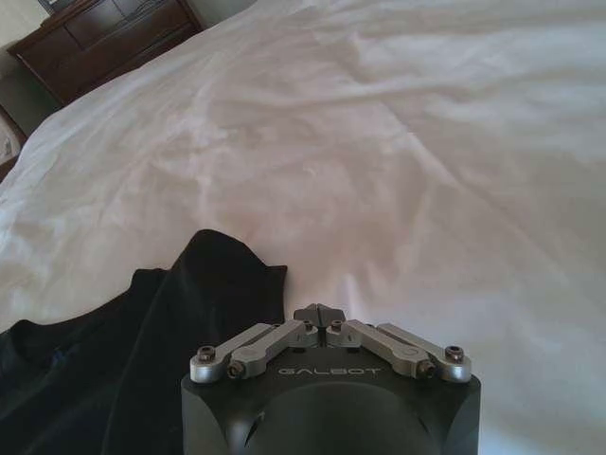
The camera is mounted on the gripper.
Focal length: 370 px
**I want to know how far the T-shirt @ (180,313) is from the camera.**
~30.7 cm

**please estimate depth for the surface at (351,117)**
~44.2 cm

**What distance separates the T-shirt @ (180,313) from the surface at (314,93)?**
~35.6 cm

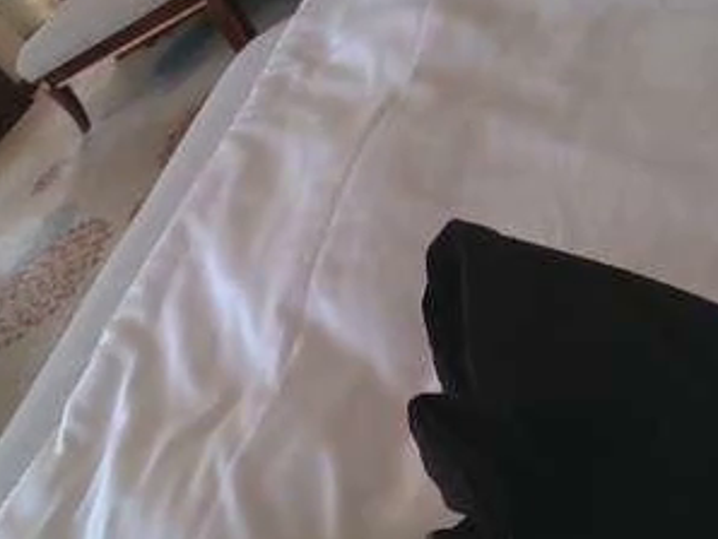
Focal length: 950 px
**I want to know how far the surface at (709,152) is from the camera.**
~47.9 cm

**please estimate depth for the surface at (126,128)**
~372.8 cm

**What distance separates the surface at (73,39) from the surface at (206,172)?**
~308.6 cm

